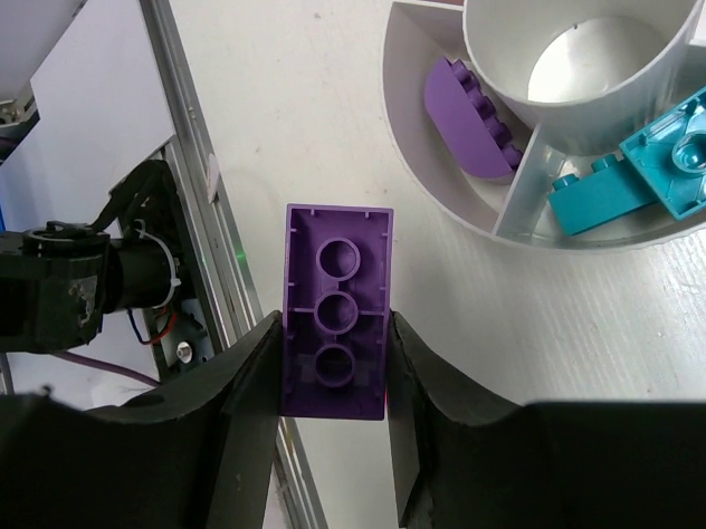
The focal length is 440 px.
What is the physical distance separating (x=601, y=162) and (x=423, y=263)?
0.414 feet

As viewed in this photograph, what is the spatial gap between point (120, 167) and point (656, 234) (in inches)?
18.30

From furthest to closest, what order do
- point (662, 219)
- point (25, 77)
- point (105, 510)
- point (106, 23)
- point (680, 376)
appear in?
point (25, 77) → point (106, 23) → point (680, 376) → point (662, 219) → point (105, 510)

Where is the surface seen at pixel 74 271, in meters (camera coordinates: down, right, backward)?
(0.005, -0.189, -0.296)

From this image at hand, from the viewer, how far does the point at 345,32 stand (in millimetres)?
298

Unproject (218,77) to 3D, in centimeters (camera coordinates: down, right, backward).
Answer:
(-15.7, -11.3, -36.9)

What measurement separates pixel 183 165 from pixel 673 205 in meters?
0.372

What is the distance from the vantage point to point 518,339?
0.819 feet

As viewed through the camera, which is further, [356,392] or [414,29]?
[414,29]

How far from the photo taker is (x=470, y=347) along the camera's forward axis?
0.870ft

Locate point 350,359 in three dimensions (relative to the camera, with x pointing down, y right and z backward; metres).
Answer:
(0.030, -0.001, -0.137)

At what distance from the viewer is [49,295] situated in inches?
11.35

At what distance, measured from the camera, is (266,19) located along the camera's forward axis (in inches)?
13.22

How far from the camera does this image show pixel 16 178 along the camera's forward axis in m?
0.584

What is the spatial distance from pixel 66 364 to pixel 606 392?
0.598m

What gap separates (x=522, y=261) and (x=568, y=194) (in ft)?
0.246

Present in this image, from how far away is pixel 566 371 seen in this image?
9.32 inches

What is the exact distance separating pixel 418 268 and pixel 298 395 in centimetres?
16.1

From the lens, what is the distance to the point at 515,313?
0.249m

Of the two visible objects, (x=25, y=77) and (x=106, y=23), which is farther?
(x=25, y=77)

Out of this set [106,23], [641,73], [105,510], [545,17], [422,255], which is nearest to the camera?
[105,510]

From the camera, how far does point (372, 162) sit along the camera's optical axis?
0.294 m

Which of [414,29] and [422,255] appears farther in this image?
[422,255]
